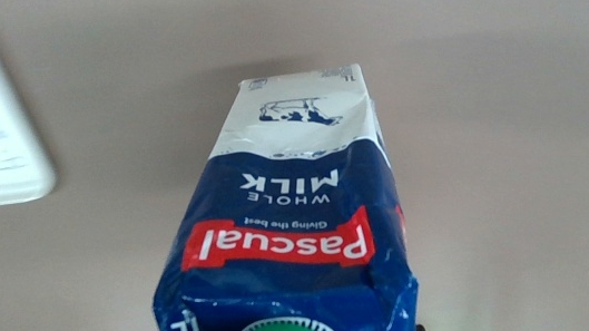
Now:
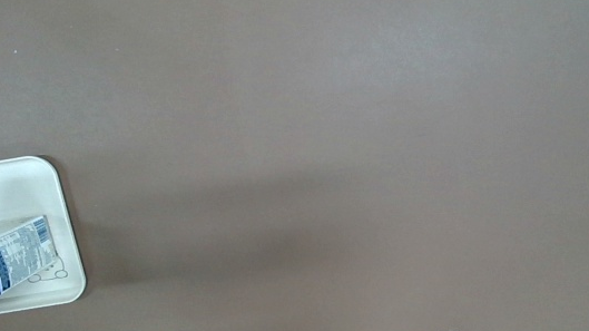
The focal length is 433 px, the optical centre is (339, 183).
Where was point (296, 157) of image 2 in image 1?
[341, 1]
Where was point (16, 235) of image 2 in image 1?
out of view
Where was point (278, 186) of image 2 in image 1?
[312, 47]
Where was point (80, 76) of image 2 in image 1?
out of view
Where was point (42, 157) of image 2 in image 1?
out of view
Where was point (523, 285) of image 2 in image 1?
out of view
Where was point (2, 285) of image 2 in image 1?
out of view
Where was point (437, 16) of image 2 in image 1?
out of view
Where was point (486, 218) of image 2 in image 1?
out of view
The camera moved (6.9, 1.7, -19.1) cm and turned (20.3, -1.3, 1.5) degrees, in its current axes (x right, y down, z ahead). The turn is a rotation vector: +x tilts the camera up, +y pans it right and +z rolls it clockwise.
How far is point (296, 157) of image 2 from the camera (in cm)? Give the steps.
Match in image 1: (341, 1)
Lens distortion: small
With the camera's turn undone = (341, 1) rotated by (-20.3, 1.3, -1.5) degrees = (348, 164)
Shift in x = 348 - 296 = 52 px
Pixels from centre = 348 - 339 = 9 px
Depth = (focal length * move right - pixels from centre * move ahead) / shift = (433 * 6.9 - 9 * (-19.1)) / 52 = (2987.7 - (-171.9)) / 52 = 3159.6 / 52 = 60.8 cm
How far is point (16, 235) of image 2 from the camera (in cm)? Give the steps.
Match in image 1: out of view, so can't triangulate
Depth by eye: about 55.1 cm
